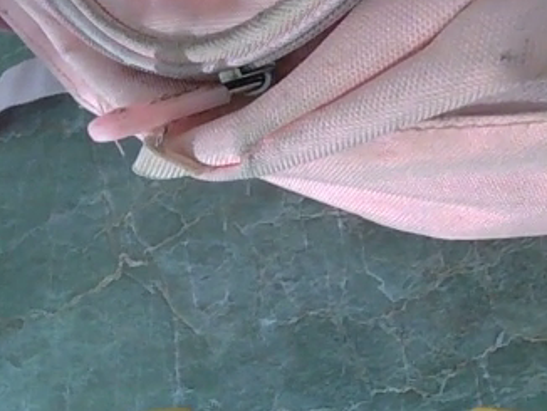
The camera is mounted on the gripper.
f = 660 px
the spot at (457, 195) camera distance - 13.6 centimeters
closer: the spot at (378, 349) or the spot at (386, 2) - the spot at (386, 2)
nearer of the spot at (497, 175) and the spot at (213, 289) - the spot at (497, 175)
